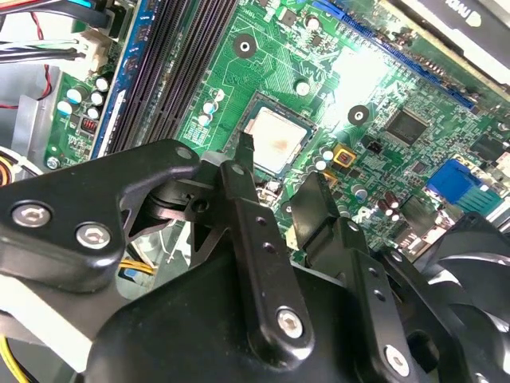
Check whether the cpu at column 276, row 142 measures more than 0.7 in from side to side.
yes

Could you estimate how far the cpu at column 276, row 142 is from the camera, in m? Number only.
0.186

